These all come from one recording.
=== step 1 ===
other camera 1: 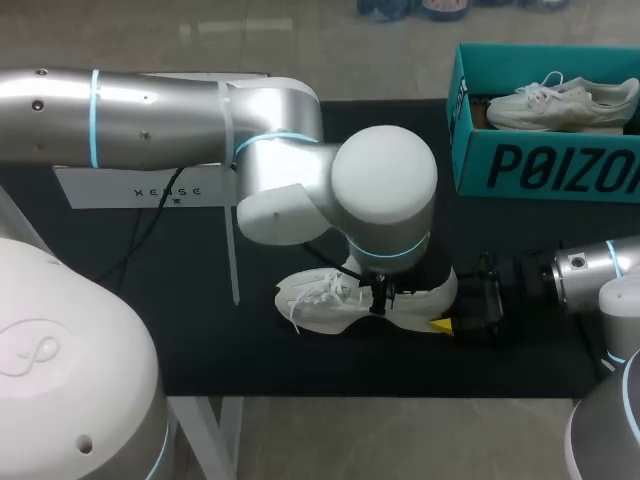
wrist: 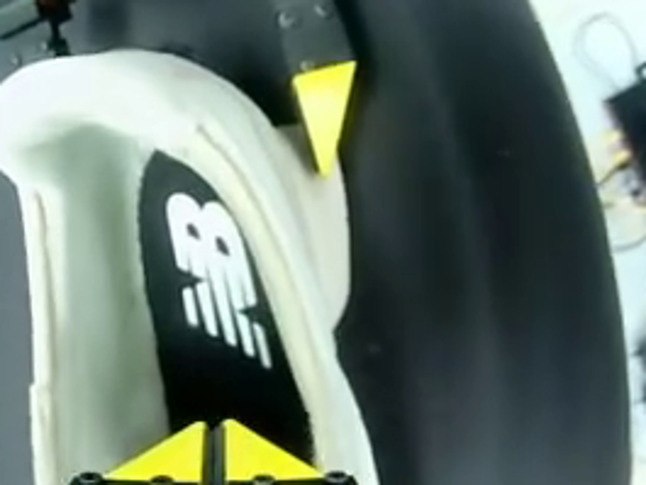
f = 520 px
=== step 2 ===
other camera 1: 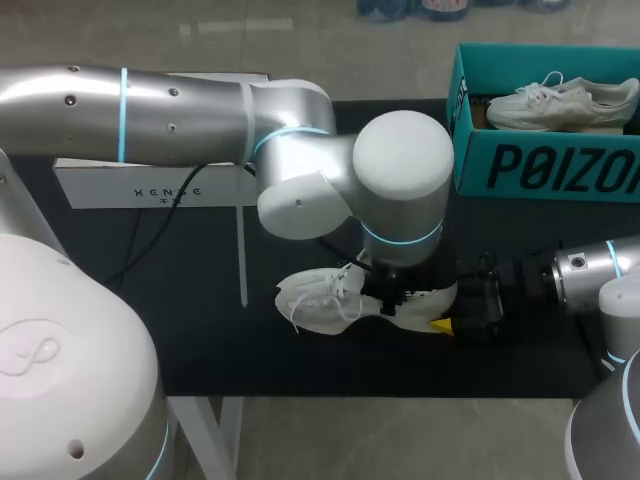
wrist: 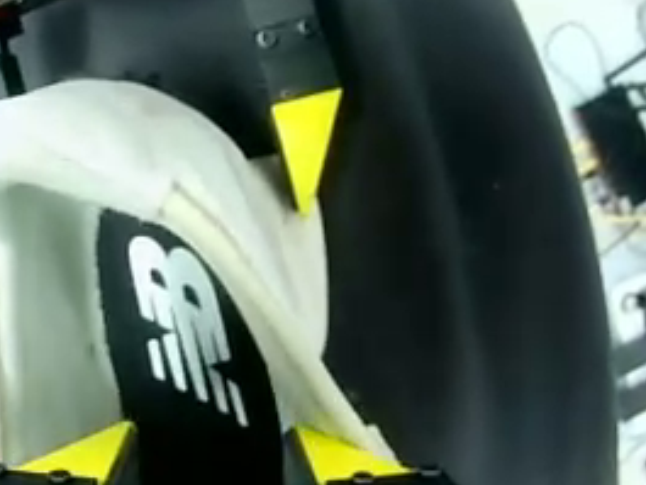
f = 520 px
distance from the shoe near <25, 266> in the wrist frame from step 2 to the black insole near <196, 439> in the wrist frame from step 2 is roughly 6.8 cm
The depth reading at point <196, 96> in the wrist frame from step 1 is 11.5 cm.
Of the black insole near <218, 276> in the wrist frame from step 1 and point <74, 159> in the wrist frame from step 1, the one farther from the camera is the black insole near <218, 276> in the wrist frame from step 1.
